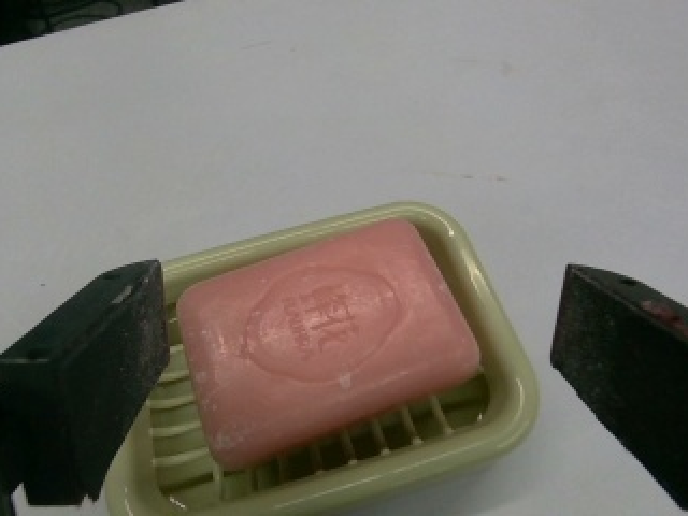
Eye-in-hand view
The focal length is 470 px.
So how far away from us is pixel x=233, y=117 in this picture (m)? 0.225 metres from the camera.
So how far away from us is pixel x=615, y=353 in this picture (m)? 0.080 metres from the camera.
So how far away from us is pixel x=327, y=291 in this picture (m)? 0.131 metres from the camera.
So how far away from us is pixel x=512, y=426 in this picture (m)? 0.127 metres from the camera.
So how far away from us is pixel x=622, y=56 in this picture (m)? 0.242 metres from the camera.
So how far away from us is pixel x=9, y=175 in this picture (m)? 0.209 metres from the camera.
